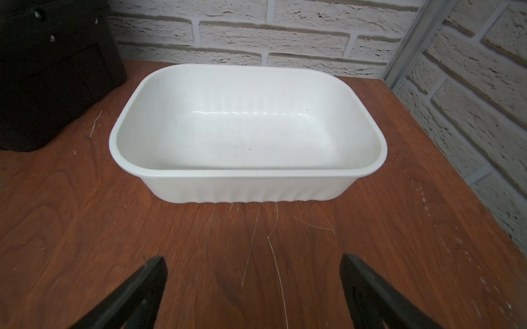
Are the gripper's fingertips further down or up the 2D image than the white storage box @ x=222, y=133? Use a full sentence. In the 2D image, the gripper's fingertips appear further down.
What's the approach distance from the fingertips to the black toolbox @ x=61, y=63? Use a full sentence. Measured along the approach axis, the fingertips are short of the black toolbox @ x=61, y=63 by 0.171 m.
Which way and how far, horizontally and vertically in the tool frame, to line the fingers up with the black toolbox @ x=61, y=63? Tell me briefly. It's 0.223 m left and 0.088 m up.
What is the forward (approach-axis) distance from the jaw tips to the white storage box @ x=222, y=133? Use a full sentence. The gripper's remaining advance to be level with the white storage box @ x=222, y=133 is 0.179 m.
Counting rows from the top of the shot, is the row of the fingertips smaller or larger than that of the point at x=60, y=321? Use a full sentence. The row number is smaller for the fingertips.
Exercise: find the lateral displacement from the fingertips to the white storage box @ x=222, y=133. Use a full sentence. The lateral shift required before the jaws line up with the white storage box @ x=222, y=133 is 0.046 m left.
